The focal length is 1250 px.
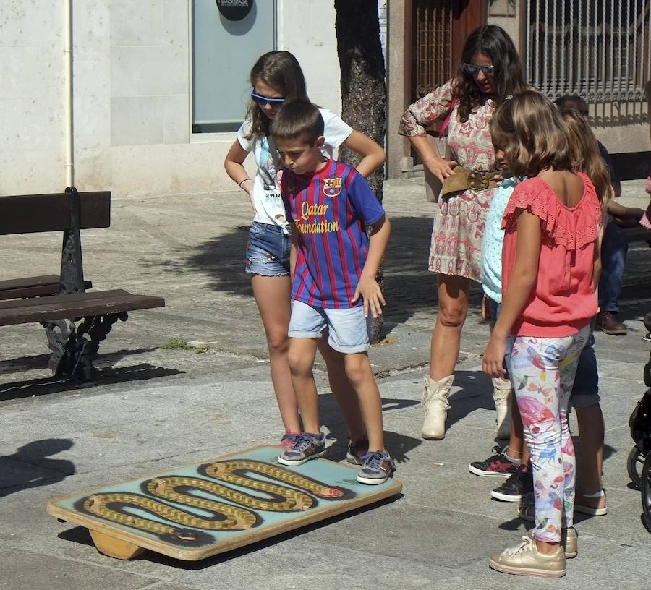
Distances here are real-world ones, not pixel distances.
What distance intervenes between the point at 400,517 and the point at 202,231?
918 centimetres

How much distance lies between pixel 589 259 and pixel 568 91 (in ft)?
58.3

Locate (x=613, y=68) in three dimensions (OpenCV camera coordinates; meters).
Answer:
(5.15, -4.06, 22.39)

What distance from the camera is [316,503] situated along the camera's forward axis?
470 cm

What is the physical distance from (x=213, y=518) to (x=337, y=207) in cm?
131

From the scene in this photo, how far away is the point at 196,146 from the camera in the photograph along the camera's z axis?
16.7 meters

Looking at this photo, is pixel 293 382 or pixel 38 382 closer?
pixel 293 382

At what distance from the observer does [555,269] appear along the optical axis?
419cm

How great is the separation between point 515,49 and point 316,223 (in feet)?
4.58

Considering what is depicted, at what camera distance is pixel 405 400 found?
6637 millimetres

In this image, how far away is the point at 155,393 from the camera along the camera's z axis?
22.1 feet

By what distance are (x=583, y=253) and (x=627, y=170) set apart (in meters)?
6.60

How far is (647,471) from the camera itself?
179 inches

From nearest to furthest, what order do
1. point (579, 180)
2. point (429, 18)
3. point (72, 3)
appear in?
point (579, 180), point (72, 3), point (429, 18)

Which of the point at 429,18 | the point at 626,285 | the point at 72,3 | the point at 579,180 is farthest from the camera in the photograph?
the point at 429,18

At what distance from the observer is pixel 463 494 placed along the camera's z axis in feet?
16.6

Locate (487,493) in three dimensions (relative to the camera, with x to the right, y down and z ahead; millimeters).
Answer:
(658, 808, 5082)

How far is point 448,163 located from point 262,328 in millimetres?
3092

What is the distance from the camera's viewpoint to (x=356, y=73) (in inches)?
330

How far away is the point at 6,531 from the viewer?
14.9 ft

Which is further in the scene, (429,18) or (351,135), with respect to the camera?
(429,18)

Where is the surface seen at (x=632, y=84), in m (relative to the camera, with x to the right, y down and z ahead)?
(5.60, -3.84, 22.78)

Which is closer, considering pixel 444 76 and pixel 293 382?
pixel 293 382
